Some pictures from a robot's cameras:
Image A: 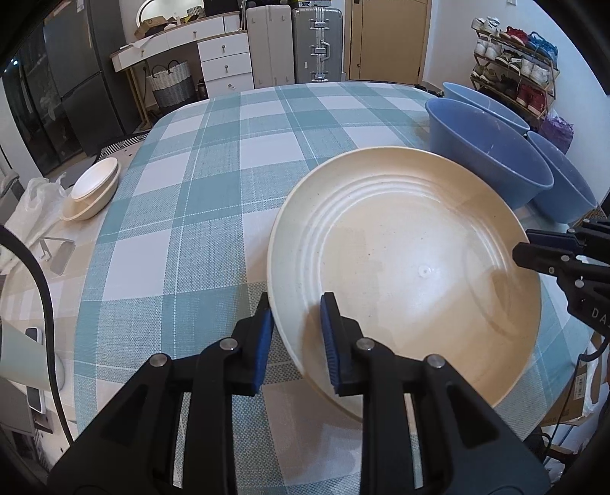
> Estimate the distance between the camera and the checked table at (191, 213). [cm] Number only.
23.6
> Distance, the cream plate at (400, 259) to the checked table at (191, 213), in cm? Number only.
21.1
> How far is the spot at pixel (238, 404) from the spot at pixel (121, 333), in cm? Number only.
12.3
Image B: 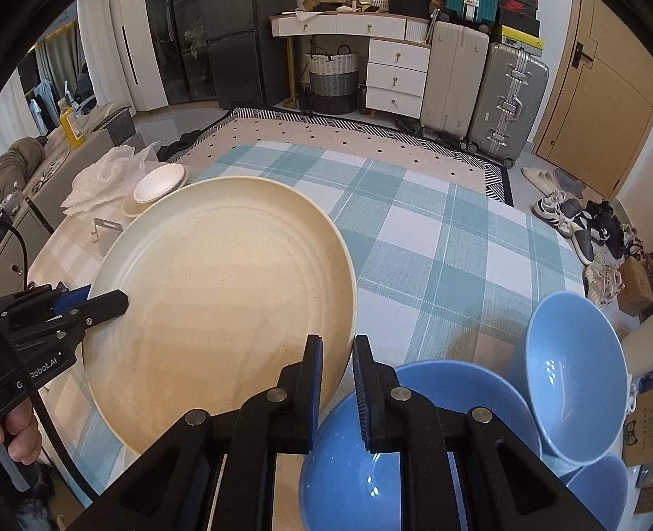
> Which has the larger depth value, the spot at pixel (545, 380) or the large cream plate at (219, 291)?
spot at pixel (545, 380)
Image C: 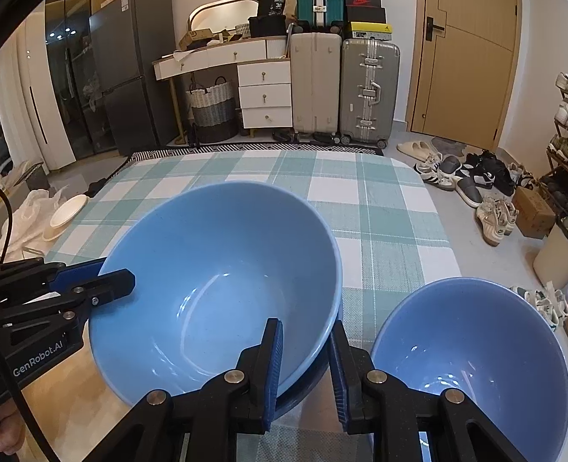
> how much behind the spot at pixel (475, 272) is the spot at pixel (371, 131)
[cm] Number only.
84.0
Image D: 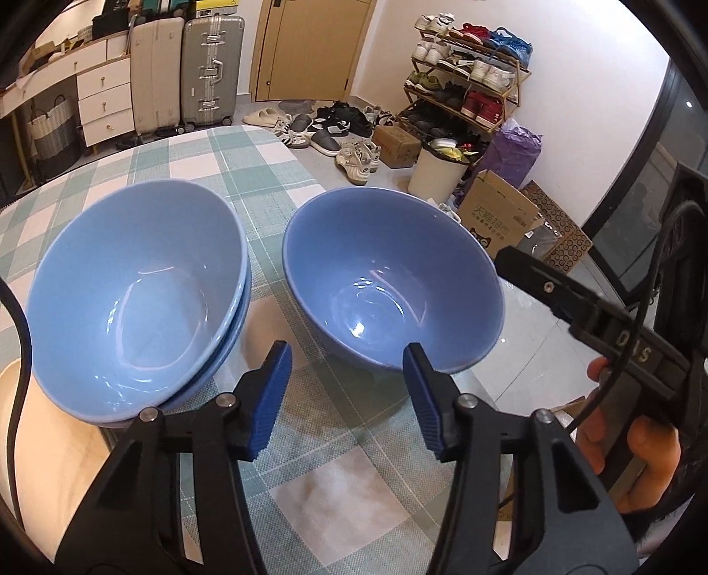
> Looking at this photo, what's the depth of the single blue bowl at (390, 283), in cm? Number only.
24.9
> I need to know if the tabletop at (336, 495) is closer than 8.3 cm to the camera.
nope
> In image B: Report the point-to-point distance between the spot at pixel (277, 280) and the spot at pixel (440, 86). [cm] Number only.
170.8
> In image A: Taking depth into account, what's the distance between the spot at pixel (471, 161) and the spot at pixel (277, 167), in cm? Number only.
21.6
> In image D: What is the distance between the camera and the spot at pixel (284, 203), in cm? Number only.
34.8
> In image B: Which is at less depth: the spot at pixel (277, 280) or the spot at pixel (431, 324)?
spot at pixel (277, 280)
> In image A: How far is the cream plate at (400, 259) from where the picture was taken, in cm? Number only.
16.0
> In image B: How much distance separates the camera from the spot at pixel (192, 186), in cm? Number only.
18.5
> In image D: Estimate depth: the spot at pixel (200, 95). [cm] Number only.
128.0
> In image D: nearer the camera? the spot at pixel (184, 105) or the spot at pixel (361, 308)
spot at pixel (361, 308)
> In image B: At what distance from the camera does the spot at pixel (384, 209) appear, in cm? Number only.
38.7
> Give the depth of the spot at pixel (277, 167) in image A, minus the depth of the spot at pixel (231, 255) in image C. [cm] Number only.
7.3
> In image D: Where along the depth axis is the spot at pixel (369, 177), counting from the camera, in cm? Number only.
148.9
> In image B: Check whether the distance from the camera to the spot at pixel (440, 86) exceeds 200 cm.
nope
